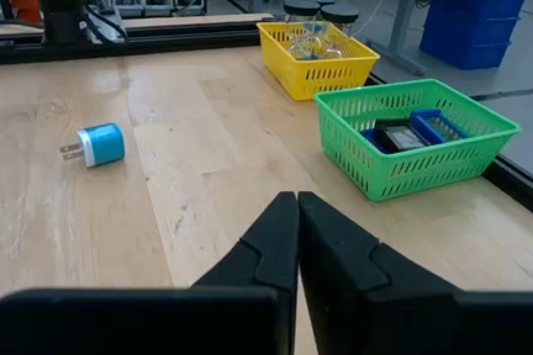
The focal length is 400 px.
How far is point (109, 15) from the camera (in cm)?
61.2
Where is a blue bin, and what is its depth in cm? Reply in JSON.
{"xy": [491, 0], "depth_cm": 253.2}
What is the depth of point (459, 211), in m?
0.333
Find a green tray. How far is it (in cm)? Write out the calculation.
Position in the image: (390, 175)
Endpoints: (324, 150), (515, 124)
Size in the image = √((515 - 324)² + (150 - 124)²) = 193 px
True size ≈ 16.6 cm
Distance from the camera = focal length × true size / size in the image = 400 × 16.6 / 193 = 34.4 cm
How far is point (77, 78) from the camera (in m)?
0.513
